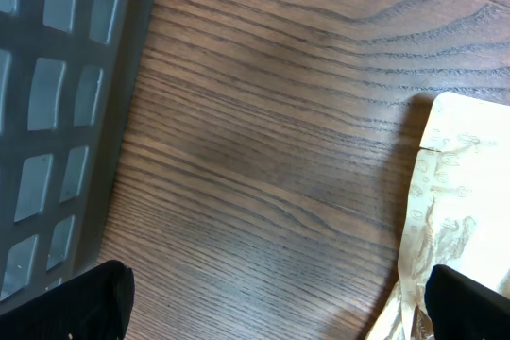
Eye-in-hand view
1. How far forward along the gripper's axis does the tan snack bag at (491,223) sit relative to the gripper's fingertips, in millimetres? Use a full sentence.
Measured along the approach axis, the fingertips are short of the tan snack bag at (491,223) by 30 millimetres.
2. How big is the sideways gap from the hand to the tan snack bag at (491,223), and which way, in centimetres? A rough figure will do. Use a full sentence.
The side offset from the fingertips to the tan snack bag at (491,223) works out to 9 centimetres right.
